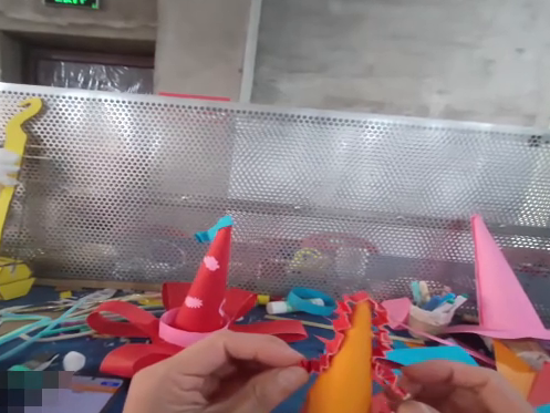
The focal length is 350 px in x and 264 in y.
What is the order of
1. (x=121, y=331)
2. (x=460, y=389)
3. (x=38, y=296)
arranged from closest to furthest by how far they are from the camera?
(x=460, y=389)
(x=121, y=331)
(x=38, y=296)

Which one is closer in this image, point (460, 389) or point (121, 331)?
point (460, 389)

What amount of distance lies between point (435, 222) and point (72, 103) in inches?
30.08

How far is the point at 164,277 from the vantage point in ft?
2.52

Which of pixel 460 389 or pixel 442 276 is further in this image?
pixel 442 276

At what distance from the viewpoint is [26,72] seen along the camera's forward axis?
231.8cm

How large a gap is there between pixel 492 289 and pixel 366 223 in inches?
10.95

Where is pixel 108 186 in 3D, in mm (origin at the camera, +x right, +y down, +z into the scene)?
(-358, -55, 750)

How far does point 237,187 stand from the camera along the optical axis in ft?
2.51

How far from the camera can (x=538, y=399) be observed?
16.04 inches

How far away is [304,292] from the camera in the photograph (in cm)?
68.0

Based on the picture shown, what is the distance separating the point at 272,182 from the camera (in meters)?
0.75

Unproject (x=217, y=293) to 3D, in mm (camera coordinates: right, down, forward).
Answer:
(-84, 168, 493)

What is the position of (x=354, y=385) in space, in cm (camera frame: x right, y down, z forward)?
(4.0, 11.9, 16.5)

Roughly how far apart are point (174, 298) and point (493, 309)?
1.760 ft

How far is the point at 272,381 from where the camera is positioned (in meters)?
0.16

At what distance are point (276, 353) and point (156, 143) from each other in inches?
26.06

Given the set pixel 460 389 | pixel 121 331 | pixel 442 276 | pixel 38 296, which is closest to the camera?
pixel 460 389

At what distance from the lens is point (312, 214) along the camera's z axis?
0.75 meters

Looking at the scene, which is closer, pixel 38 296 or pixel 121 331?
pixel 121 331

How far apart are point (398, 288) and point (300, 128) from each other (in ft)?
1.64

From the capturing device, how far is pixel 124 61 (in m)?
2.23

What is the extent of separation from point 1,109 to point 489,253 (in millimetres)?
950
